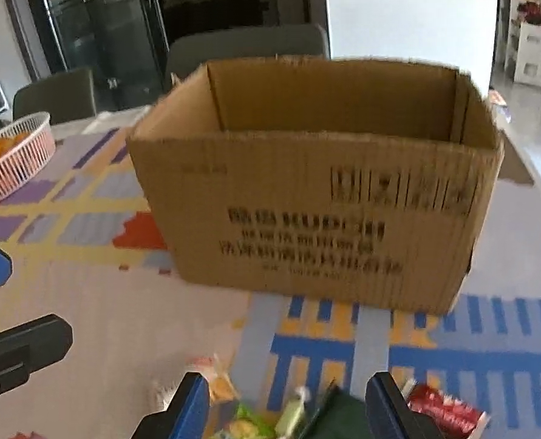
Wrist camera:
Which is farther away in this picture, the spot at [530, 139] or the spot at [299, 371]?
spot at [530, 139]
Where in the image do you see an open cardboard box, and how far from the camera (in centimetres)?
[319, 221], 23.2 centimeters
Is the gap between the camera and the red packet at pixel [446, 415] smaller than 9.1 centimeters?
No
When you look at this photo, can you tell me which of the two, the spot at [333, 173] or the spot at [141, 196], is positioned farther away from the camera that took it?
spot at [141, 196]
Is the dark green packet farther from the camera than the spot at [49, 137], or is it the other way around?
spot at [49, 137]
